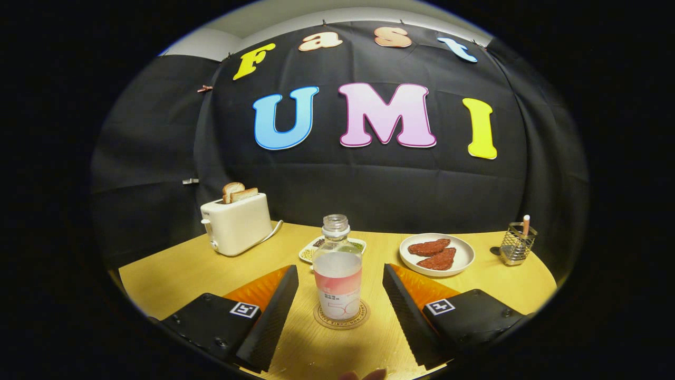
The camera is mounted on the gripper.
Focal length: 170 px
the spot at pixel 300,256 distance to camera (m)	0.373
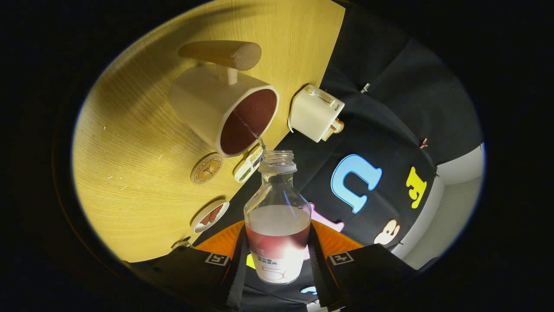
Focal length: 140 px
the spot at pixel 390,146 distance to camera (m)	0.782
